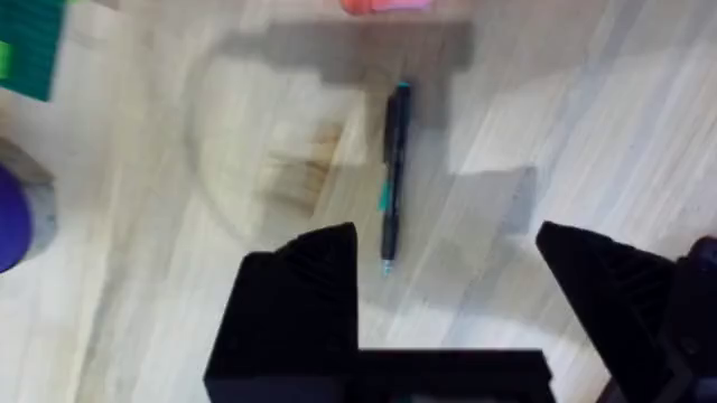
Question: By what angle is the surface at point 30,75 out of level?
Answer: 2 degrees.

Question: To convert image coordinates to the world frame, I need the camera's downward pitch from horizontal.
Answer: 76 degrees.

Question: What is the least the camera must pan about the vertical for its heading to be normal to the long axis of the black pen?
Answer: 86 degrees.

